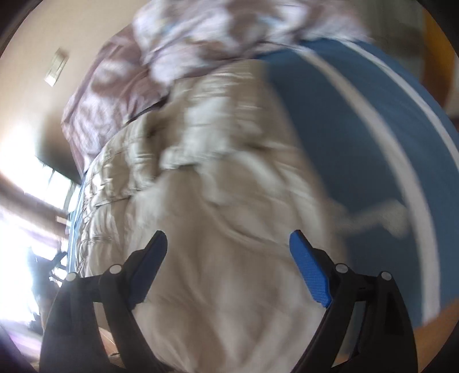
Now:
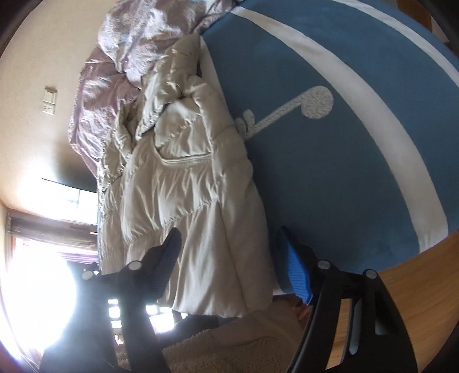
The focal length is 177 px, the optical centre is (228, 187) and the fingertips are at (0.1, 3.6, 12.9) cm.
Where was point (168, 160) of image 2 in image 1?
[236, 232]
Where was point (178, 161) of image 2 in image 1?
[256, 241]
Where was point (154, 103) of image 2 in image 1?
[211, 137]
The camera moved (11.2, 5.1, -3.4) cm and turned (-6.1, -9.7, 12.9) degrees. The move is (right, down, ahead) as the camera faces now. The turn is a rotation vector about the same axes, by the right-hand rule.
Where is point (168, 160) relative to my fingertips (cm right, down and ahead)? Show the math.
In image 1: (236, 232)
Lens distortion: small
Without the rotation = (236, 232) rotated by (6.1, 9.7, -12.9) degrees = (274, 207)
Parallax in x = 274 - 168 = 106 px
Pixels from centre = 274 - 228 = 46 px
Depth = (focal length · move right - pixels from centre · move ahead) / parallax = (177 · 11.2 - 46 · (-3.4)) / 106 = (1982.4 - (-156.4)) / 106 = 2138.8 / 106 = 20.2 cm
Right of the camera ≈ -7.3 cm
Down from the camera ≈ -3.2 cm
From the fingertips = (right, down, depth) - fingertips = (-7.3, -3.2, 20.2) - (0.1, 3.6, 12.9) = (-7.4, -6.8, 7.3) cm
Between the fingers? no
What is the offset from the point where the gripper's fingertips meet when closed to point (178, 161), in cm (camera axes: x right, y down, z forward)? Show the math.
In image 1: (256, 241)
Lens distortion: small
Without the rotation = (256, 241) rotated by (6.1, 9.7, -12.9) degrees = (296, 212)
Parallax in x = 296 - 178 = 118 px
Pixels from centre = 296 - 228 = 68 px
Depth = (focal length · move right - pixels from centre · move ahead) / parallax = (177 · 11.2 - 68 · (-3.4)) / 118 = (1982.4 - (-231.2)) / 118 = 2213.6 / 118 = 18.8 cm
Right of the camera ≈ -5.5 cm
Down from the camera ≈ -2.9 cm
From the fingertips = (right, down, depth) - fingertips = (-5.5, -2.9, 18.8) - (0.1, 3.6, 12.9) = (-5.6, -6.5, 5.9) cm
Between the fingers? no
